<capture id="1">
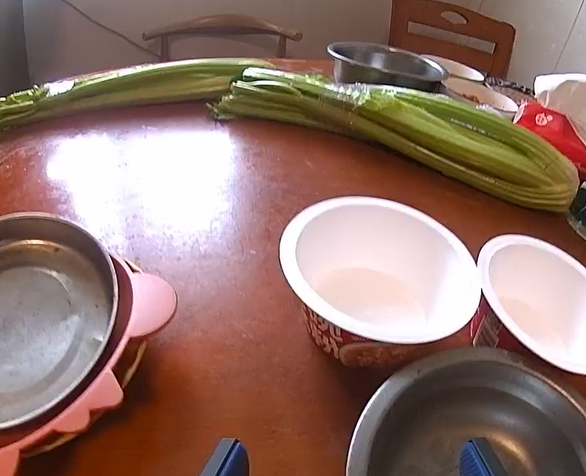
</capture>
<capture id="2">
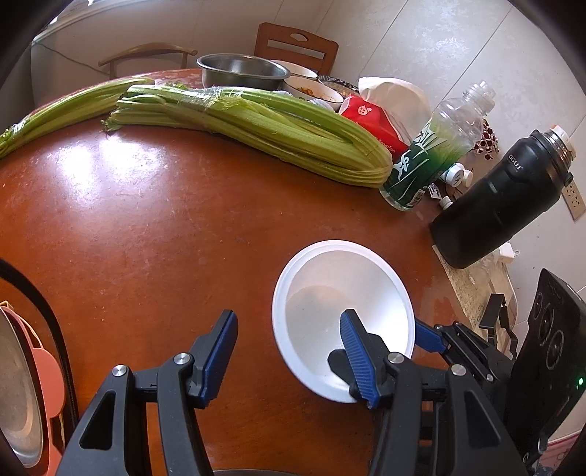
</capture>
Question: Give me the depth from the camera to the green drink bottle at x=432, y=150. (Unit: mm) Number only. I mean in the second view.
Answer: 214

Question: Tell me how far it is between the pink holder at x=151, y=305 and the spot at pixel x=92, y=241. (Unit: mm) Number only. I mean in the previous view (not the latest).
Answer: 62

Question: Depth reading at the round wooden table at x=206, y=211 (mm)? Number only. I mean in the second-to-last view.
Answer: 316

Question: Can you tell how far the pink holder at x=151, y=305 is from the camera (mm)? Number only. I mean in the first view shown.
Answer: 199

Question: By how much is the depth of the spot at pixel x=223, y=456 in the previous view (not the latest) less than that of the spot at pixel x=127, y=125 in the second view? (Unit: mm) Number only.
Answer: 114

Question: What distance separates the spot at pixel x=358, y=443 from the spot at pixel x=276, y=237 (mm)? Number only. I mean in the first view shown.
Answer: 181

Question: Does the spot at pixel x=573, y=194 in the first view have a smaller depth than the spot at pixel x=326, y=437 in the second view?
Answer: No.

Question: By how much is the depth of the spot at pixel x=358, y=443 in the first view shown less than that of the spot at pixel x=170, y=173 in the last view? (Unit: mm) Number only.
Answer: 61

